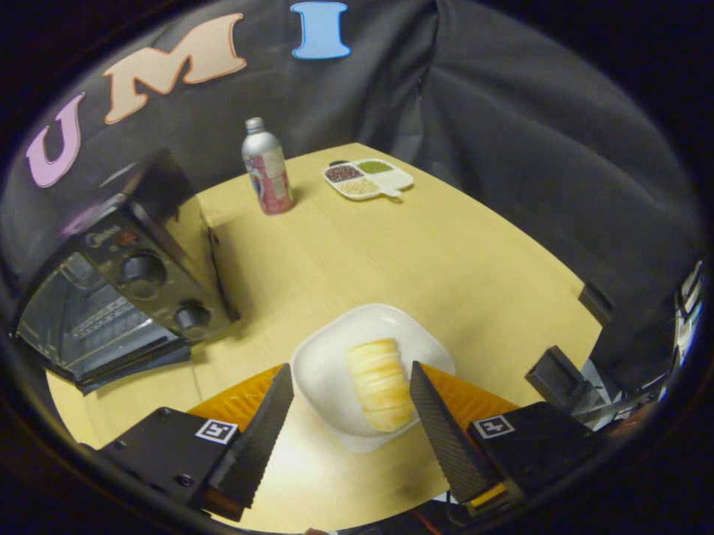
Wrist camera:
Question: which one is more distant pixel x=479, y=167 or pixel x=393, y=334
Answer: Pixel x=479, y=167.

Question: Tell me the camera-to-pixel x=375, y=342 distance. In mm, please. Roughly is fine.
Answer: 207 millimetres.

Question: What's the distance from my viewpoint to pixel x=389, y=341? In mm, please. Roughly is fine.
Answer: 211 millimetres.

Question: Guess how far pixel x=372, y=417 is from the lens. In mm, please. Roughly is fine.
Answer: 165 millimetres.

